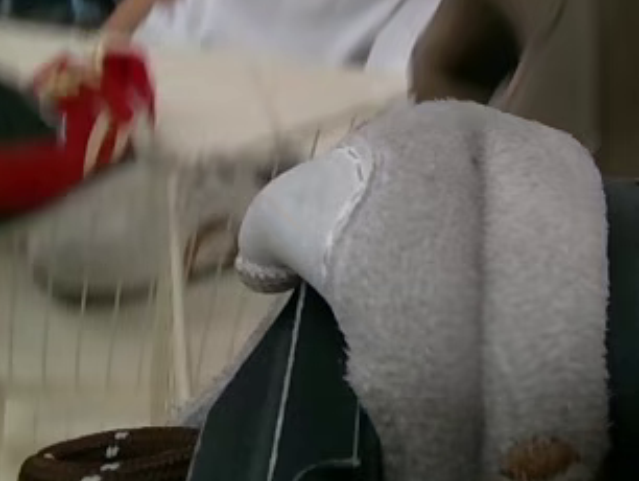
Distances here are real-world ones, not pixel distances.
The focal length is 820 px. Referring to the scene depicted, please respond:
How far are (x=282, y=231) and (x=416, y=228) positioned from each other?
1.4 centimetres

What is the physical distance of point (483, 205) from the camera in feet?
0.221

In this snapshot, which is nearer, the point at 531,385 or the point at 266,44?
the point at 531,385

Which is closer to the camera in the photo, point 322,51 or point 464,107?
point 464,107

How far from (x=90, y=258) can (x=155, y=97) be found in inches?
5.55

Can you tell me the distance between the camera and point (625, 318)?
63mm

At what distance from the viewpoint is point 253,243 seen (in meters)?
0.079

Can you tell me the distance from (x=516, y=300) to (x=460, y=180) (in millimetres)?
12

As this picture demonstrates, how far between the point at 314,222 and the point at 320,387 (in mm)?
15

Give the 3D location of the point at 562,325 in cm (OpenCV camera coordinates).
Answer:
(1.8, 0.6, 6.0)

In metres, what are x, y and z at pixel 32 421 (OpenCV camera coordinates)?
(-0.118, 0.075, 0.360)

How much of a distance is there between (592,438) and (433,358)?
13 millimetres

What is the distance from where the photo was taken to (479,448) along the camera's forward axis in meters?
0.061

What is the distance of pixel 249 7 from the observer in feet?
3.353

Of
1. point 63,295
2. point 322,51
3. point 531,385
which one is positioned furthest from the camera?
point 322,51

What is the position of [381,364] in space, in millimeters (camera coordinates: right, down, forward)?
(5, 9, 61)

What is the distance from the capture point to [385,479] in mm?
61

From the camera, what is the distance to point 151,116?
21.79 inches

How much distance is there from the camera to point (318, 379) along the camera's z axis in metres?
0.063

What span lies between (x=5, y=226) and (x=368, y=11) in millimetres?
597

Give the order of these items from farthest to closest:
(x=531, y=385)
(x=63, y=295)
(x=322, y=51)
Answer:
1. (x=322, y=51)
2. (x=63, y=295)
3. (x=531, y=385)

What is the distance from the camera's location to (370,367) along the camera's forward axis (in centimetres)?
6.1
